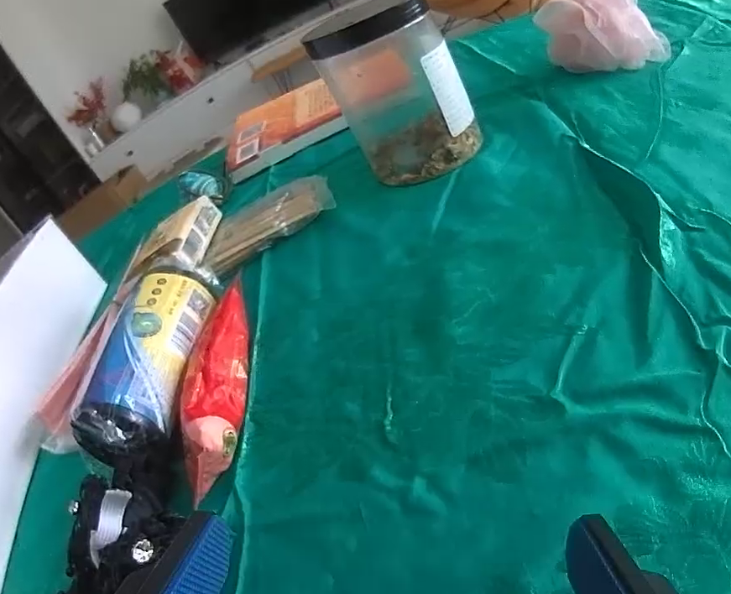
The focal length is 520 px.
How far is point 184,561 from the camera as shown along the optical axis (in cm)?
8.8

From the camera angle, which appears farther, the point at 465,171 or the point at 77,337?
the point at 77,337

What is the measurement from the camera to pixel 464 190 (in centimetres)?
31.1

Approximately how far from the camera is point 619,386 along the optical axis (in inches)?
6.59

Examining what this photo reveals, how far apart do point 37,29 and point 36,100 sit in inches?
18.32

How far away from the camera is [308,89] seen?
573 mm

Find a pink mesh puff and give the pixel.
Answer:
(601, 25)

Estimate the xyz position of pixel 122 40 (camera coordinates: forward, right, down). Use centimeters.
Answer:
(258.9, -144.3, -158.2)

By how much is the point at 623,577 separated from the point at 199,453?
0.568 feet

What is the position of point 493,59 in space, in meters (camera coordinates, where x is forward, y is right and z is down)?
(0.475, 0.124, -0.243)

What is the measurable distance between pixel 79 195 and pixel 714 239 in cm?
354.0

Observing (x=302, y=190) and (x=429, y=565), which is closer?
(x=429, y=565)

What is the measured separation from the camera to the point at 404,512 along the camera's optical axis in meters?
0.17

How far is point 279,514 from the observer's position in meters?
0.19

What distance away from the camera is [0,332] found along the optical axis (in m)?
0.34

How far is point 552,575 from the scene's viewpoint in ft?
0.43

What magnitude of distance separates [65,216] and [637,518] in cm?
330.6

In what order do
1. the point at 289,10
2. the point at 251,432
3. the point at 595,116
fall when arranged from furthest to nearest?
the point at 289,10 → the point at 595,116 → the point at 251,432
